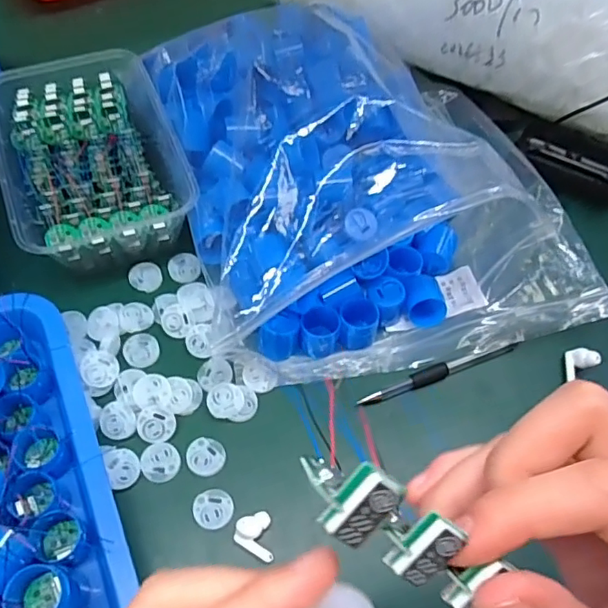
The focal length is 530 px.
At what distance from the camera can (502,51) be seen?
49.7 cm

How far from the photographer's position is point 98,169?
432mm

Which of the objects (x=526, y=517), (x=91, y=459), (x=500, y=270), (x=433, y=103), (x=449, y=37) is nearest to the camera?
(x=526, y=517)

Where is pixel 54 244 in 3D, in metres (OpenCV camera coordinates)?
(-0.186, -0.044, 0.398)

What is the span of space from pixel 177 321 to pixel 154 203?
99 mm

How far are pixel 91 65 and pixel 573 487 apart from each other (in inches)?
20.55

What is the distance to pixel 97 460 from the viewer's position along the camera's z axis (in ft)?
1.081

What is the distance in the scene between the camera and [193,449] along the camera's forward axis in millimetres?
360

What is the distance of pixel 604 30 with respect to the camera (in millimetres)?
479

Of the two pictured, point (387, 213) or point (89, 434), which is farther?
point (387, 213)

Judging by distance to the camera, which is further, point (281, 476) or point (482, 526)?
point (281, 476)

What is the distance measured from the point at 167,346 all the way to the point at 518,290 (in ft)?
0.894

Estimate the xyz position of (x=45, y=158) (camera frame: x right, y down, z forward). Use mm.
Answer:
(-206, -115, 429)

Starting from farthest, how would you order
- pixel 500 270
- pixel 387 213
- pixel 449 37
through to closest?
pixel 449 37 > pixel 387 213 > pixel 500 270

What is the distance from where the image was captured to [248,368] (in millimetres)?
396

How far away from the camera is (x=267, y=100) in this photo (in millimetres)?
513

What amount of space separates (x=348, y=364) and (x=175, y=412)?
133 millimetres

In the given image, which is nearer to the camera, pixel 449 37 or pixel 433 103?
pixel 449 37

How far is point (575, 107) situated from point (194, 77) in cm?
35.0

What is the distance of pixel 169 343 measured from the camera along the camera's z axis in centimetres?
40.9

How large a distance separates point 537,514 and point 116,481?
29.0 cm

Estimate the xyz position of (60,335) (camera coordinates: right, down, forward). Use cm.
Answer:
(-17.5, 2.3, 37.8)

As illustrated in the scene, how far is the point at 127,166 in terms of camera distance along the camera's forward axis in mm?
439
